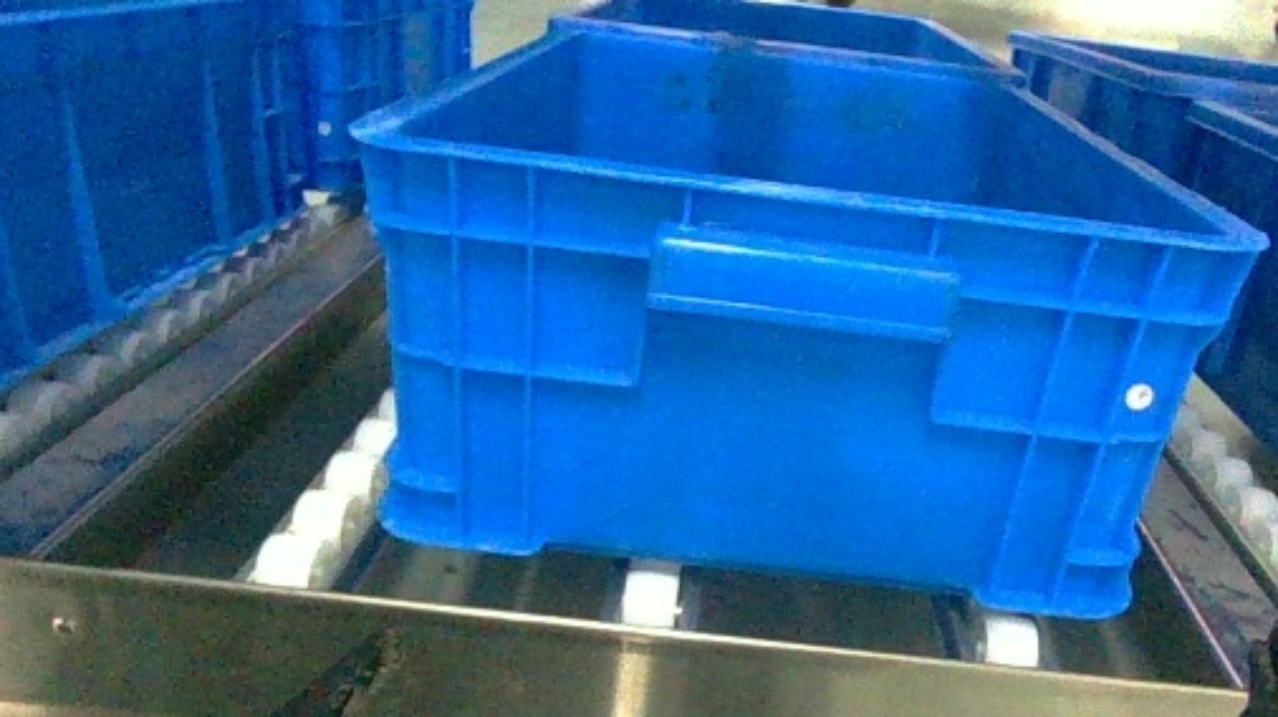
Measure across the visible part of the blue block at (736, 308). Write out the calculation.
Actual size ≈ 29.0 cm
Edges: (390, 270), (1196, 359)
Size in the image = sqrt((1196 - 390)^2 + (359 - 270)^2) = 811 px
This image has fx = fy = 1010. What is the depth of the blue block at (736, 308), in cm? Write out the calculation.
Distance from the camera = focal length * actual size / size in the image = 1010 * 29.0 / 811 = 36.1 cm
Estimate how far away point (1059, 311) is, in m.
0.354
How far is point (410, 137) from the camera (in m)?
0.333
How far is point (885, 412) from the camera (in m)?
0.371
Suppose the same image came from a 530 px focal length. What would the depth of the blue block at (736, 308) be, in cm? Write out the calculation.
Distance from the camera = focal length * actual size / size in the image = 530 * 29.0 / 811 = 19.0 cm
